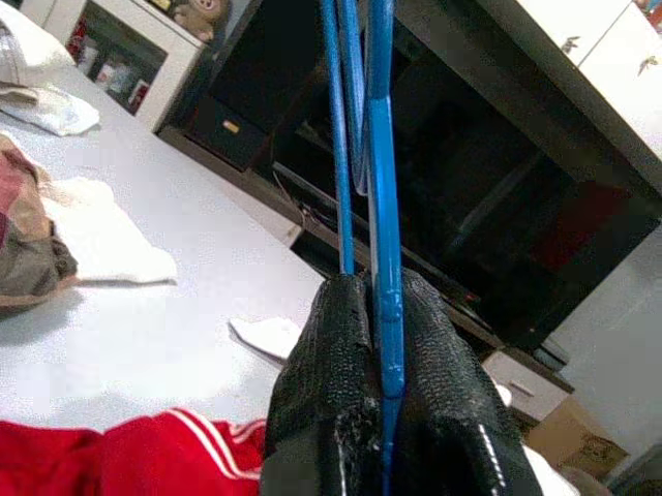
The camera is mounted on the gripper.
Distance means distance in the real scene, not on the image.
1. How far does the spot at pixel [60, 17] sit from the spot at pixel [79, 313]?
118.2 centimetres
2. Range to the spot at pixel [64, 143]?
52.4 centimetres
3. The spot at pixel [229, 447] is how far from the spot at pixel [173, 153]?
67.9 centimetres
